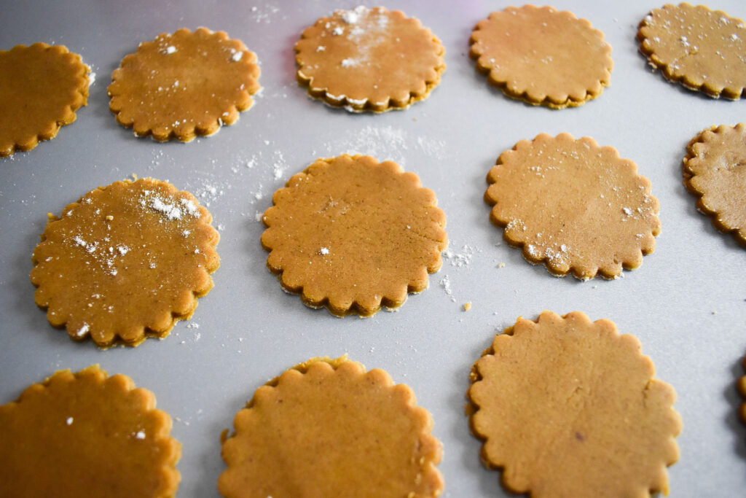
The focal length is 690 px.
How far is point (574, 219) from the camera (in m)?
0.236
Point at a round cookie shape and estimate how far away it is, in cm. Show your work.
Position in the image: (124, 262)
Opposite edges: (36, 304), (211, 219)
Span in pixels = √((211 − 36)² + (304 − 219)²) = 195 px
Physical span ≈ 6.3 cm
Depth = focal length × physical span ÷ span in pixels = 690 × 6.3 ÷ 195 = 22.3 cm
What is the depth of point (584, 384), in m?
0.206
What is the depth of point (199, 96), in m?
0.262
